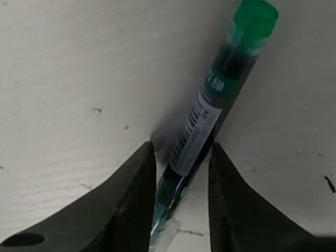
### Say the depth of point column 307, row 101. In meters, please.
0.130

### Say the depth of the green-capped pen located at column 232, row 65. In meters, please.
0.114

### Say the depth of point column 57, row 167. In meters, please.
0.165

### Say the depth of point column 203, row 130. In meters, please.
0.131

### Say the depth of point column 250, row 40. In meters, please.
0.109

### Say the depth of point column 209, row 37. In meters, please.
0.119

